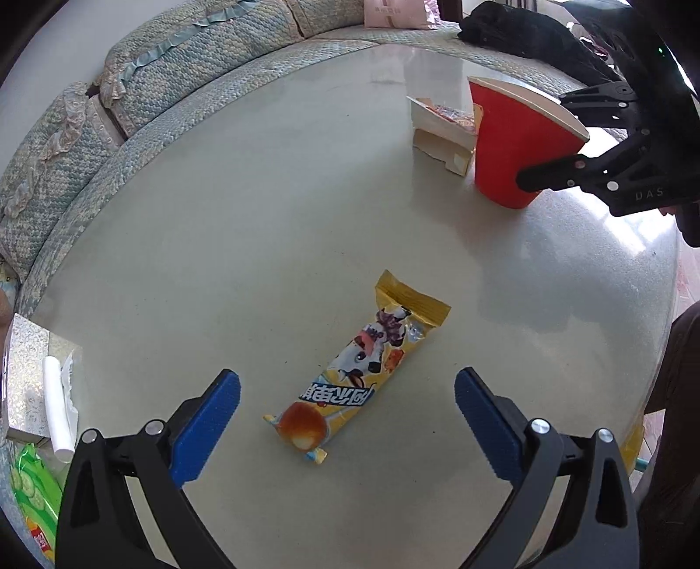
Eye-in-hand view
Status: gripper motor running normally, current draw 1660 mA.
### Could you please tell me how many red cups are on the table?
There is one red cup on the table.

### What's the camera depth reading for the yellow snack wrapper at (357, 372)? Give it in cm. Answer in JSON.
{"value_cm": 12.1}

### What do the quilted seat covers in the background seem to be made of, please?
Quilted fabric

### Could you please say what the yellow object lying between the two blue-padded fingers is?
A packaged snack

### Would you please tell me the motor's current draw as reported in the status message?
The reported current draw is 1660 mA.

